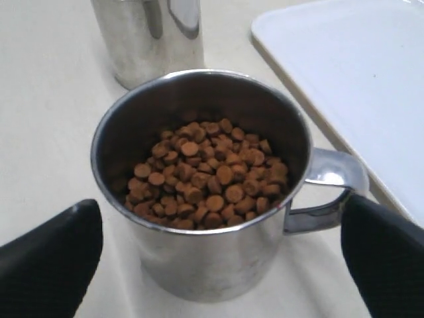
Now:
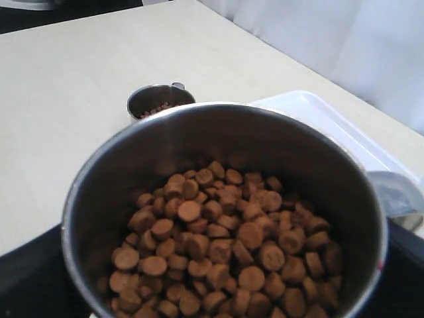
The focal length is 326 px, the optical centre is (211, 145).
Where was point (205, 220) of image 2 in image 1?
on the gripper
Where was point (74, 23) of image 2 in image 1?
out of view
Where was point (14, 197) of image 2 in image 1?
out of view
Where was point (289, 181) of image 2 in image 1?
moved
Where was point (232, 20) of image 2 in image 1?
out of view
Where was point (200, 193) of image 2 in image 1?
moved
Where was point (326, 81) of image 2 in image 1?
out of view
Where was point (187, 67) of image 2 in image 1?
out of view
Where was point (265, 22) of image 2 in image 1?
out of view
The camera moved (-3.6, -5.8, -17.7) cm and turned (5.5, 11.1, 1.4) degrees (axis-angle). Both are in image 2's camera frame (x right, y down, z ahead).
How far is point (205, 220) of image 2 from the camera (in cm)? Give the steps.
In image 1: it moves with the camera, so can't triangulate
Depth by eye ≈ 9.5 cm
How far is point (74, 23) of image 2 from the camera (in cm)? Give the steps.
In image 1: out of view, so can't triangulate
Depth by eye ≈ 76.7 cm
